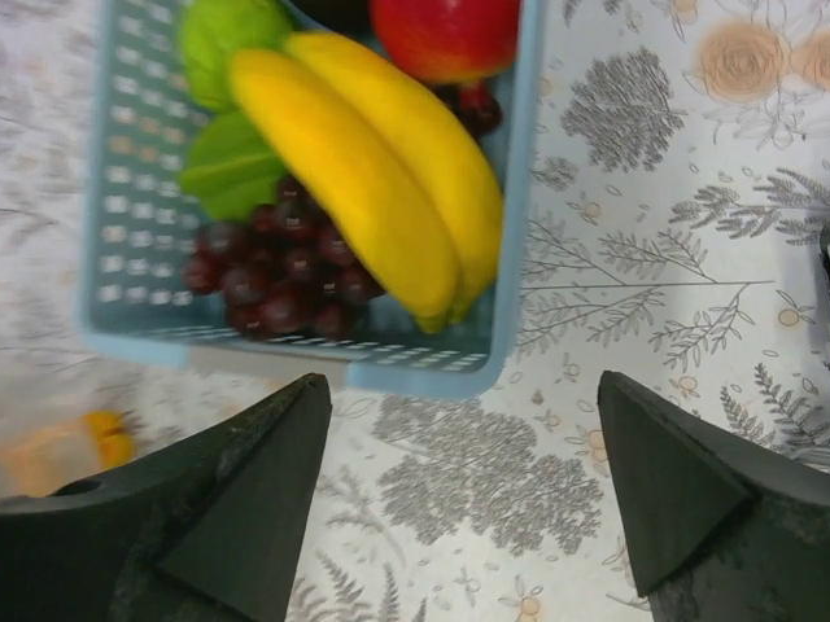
What forward distance along the gripper's axis separates the fingertips from the blue basket located at <403, 364>? A rough figure will do. Not visible? Then just say 'can't see it'.
=> Around 5 centimetres
